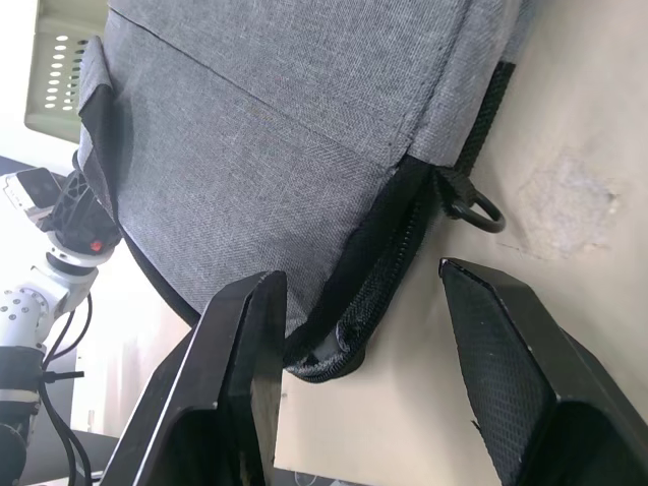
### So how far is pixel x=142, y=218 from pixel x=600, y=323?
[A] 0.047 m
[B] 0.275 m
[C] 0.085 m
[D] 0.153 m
D

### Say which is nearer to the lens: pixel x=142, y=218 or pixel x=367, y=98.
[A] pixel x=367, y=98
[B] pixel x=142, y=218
A

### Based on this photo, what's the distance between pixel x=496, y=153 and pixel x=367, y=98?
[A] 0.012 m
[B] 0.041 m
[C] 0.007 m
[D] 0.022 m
B

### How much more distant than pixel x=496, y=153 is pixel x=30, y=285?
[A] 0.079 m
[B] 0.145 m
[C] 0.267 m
C

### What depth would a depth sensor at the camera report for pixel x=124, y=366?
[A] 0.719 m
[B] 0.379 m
B

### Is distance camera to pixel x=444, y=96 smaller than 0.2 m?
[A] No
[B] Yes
B

